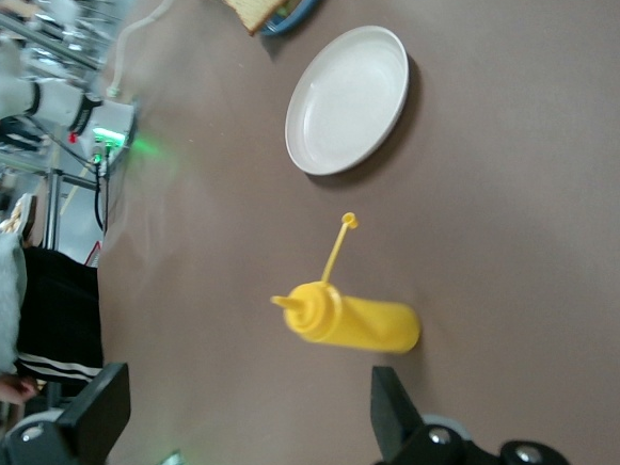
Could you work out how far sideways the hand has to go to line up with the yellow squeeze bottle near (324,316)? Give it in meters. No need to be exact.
right by 0.04 meters
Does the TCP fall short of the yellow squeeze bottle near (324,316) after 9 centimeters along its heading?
yes
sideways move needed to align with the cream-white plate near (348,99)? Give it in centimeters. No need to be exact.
right by 10 centimeters
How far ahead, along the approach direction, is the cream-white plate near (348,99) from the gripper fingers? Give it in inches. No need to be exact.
16 inches
